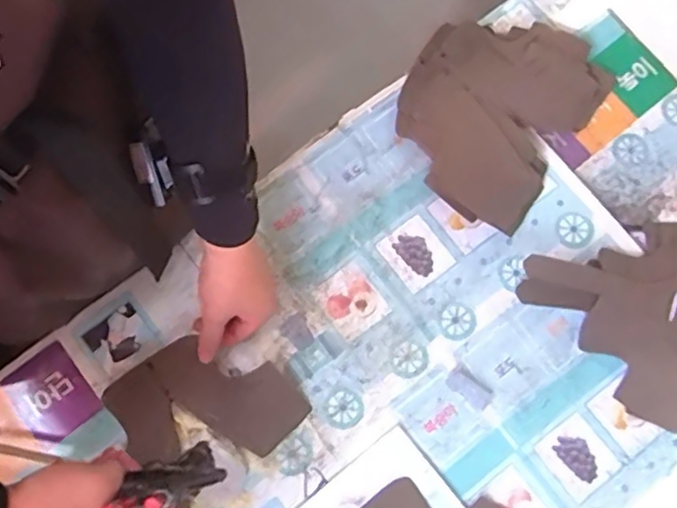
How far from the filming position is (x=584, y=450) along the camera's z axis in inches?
26.25

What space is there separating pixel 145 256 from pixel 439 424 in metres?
0.337

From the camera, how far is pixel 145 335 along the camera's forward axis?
2.123ft

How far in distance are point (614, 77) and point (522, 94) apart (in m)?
0.119

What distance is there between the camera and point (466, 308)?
686mm

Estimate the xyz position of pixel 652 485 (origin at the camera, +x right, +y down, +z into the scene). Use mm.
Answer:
(317, 234, 669)

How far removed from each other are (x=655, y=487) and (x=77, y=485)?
558 mm

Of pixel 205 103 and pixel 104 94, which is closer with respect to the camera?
pixel 104 94

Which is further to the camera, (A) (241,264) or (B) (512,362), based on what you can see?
(B) (512,362)

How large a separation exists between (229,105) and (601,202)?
455 millimetres

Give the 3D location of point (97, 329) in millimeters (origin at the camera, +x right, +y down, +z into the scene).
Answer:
(-245, 76, 645)

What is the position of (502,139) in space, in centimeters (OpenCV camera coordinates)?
(17.3, -12.1, 69.4)

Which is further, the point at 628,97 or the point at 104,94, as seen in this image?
the point at 628,97

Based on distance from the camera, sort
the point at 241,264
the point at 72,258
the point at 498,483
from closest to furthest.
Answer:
the point at 72,258 < the point at 241,264 < the point at 498,483

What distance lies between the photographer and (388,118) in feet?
2.339

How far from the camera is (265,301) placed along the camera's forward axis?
59.7 cm

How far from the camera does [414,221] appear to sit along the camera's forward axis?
696 mm

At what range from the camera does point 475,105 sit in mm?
703

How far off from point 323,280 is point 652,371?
347mm

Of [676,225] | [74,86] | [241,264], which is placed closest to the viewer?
[74,86]

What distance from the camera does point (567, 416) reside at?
26.52 inches

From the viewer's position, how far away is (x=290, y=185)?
2.305 ft

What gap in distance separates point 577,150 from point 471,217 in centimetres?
16.0
